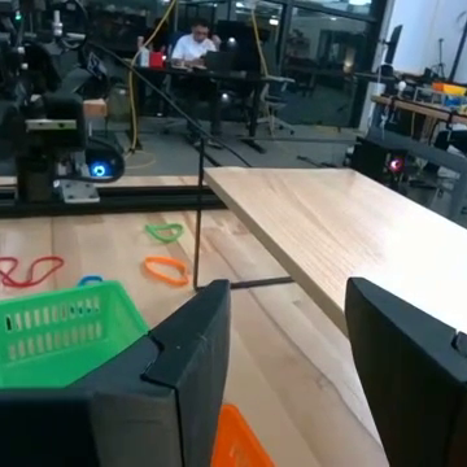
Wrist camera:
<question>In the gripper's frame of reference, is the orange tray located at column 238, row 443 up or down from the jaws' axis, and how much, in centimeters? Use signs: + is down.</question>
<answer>15.7</answer>
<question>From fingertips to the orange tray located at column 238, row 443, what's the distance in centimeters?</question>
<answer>18.8</answer>
